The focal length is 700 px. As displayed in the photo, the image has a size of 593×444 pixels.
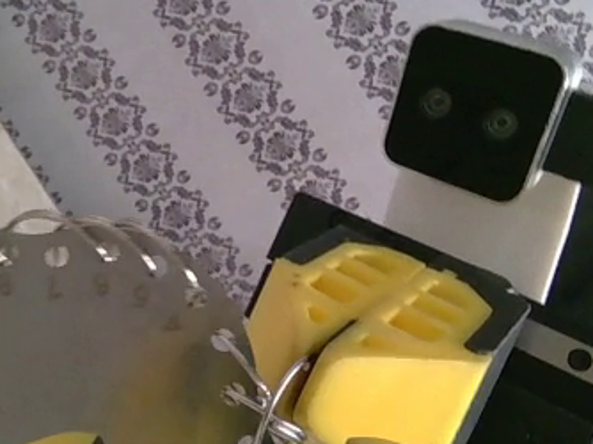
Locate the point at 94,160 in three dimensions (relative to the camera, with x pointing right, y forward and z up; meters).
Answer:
(-0.218, 0.737, 0.066)

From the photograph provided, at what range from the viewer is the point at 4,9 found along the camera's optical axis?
0.717 meters

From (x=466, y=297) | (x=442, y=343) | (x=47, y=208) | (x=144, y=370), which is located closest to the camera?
(x=144, y=370)

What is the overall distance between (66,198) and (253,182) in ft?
0.680

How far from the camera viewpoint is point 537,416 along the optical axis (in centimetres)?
19.1

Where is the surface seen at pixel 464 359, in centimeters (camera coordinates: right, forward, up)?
(3.2, 14.1, -2.7)

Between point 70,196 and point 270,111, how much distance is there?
9.39 inches

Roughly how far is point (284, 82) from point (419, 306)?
57.4 centimetres

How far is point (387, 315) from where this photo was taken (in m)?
0.149

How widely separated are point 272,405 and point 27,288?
0.050 m

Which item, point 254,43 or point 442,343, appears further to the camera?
point 254,43

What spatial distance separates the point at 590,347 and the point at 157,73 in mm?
598

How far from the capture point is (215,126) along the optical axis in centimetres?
72.1

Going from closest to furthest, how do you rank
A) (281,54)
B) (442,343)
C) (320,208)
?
(442,343), (320,208), (281,54)

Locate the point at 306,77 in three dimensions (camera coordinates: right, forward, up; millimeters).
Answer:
(9, 706, 145)

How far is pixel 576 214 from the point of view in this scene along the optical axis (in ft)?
0.862

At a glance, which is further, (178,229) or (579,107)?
(178,229)

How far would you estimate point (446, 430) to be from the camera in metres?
0.141

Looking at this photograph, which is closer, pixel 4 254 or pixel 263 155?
pixel 4 254

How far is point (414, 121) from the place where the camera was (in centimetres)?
20.1

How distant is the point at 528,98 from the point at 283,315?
9.1cm

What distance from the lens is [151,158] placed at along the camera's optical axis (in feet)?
2.401

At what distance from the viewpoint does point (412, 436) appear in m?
0.138
